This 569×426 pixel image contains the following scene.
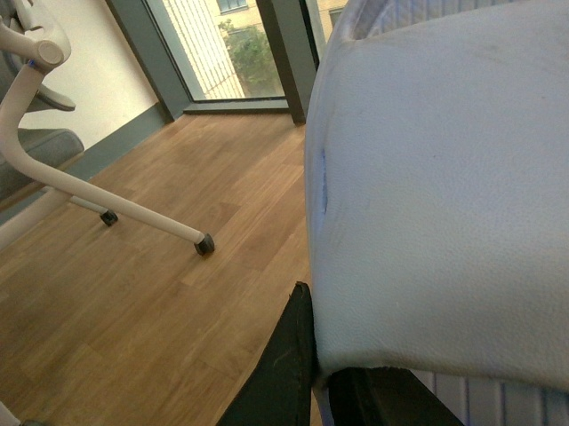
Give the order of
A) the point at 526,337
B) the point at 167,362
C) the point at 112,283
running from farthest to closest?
the point at 112,283, the point at 167,362, the point at 526,337

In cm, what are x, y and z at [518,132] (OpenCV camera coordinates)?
(4.5, -1.6, 6.8)

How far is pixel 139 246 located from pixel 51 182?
514mm

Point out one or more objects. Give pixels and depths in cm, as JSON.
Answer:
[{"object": "caster", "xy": [204, 244], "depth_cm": 96.0}]

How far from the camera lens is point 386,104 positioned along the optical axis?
8.6 centimetres

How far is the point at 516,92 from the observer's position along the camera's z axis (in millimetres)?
74

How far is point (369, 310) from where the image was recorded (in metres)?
0.066

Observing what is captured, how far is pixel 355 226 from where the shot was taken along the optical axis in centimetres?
7.3

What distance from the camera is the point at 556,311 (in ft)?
0.186

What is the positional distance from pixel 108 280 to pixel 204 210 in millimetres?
354

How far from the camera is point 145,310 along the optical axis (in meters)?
0.889

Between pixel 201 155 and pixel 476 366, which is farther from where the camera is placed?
pixel 201 155

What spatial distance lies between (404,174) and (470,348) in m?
0.034

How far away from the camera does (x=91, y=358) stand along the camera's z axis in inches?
32.40

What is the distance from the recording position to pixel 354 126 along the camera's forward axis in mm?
87

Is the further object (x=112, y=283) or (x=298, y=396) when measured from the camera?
(x=112, y=283)

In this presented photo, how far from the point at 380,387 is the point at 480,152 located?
1.87 inches

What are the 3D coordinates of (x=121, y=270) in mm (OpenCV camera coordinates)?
(-483, 156, 1049)
